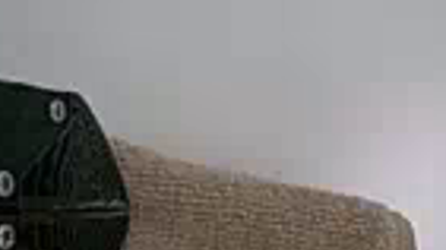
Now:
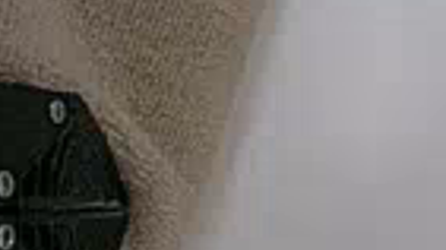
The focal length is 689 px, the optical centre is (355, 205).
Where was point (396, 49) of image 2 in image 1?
out of view
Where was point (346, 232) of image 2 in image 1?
out of view
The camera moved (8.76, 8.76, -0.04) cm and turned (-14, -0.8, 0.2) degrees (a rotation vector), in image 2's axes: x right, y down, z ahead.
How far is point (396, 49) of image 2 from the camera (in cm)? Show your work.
Match in image 1: out of view, so can't triangulate
Estimated depth ≈ 32.6 cm
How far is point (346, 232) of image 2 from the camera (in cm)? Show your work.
Match in image 1: out of view, so can't triangulate
Estimated depth ≈ 29.4 cm
